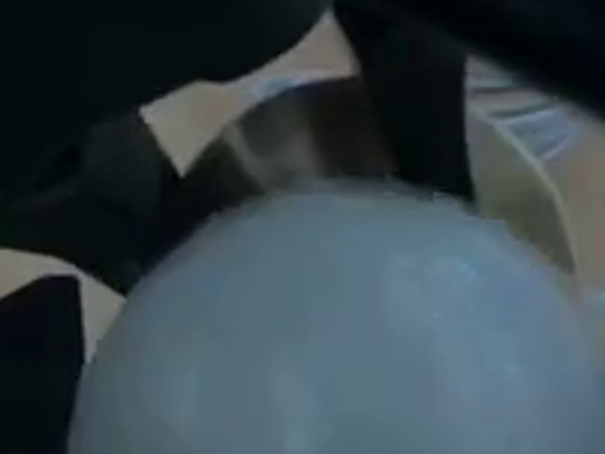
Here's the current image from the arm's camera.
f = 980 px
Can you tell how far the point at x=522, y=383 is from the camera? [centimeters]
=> ~9.5 cm
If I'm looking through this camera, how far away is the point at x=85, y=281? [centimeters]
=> ~32.5 cm
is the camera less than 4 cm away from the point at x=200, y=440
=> no
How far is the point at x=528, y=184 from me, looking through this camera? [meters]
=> ~0.248 m
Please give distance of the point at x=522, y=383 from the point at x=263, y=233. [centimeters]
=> ~3.0 cm
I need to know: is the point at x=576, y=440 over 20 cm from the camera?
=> no
